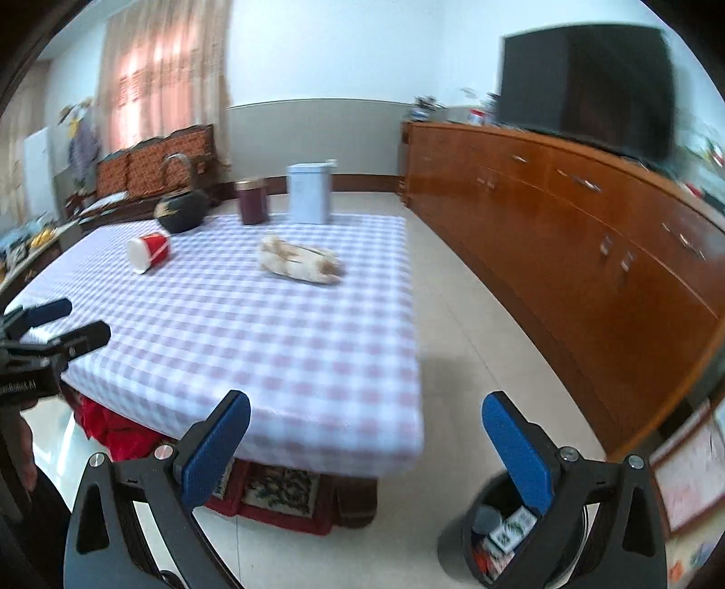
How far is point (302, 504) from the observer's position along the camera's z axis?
1.384 feet

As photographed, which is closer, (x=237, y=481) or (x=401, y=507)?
(x=237, y=481)

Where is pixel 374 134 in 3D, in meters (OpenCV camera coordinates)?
(0.085, -1.723, 2.301)

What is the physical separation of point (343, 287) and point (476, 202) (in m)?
1.197

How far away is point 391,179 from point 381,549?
289.4cm

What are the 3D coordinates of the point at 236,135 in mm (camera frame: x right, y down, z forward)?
(-1240, -1708, 2076)

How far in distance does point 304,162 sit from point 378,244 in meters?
2.412

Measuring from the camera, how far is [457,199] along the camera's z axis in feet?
4.732

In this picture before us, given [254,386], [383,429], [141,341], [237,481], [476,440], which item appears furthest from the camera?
[476,440]

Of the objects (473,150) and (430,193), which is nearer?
(473,150)

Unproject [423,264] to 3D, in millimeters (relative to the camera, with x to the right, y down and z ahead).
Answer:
(307, -251, 1425)

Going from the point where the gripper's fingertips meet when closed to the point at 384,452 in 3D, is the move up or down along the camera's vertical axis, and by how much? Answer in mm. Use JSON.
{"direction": "down", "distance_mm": 73}

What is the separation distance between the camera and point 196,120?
1.834 meters

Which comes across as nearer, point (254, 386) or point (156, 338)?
point (254, 386)

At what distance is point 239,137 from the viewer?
209.9 centimetres

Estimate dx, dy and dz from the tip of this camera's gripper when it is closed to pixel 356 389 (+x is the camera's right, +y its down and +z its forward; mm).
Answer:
(-8, 29, 101)

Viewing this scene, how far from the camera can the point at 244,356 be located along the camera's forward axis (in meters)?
0.252

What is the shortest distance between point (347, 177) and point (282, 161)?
0.670 meters

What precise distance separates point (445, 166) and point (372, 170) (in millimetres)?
1238

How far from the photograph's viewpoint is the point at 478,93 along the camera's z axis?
5.032ft

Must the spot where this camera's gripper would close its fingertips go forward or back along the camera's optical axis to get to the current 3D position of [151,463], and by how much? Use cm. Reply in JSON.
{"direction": "back", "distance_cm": 7.5}

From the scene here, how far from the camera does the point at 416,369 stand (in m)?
0.251

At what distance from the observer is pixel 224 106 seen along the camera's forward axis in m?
1.867

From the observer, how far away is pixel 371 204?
229.3cm

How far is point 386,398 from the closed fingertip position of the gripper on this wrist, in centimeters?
10.1

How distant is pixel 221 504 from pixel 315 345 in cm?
42.6

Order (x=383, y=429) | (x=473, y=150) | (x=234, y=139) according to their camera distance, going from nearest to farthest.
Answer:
(x=383, y=429) → (x=473, y=150) → (x=234, y=139)
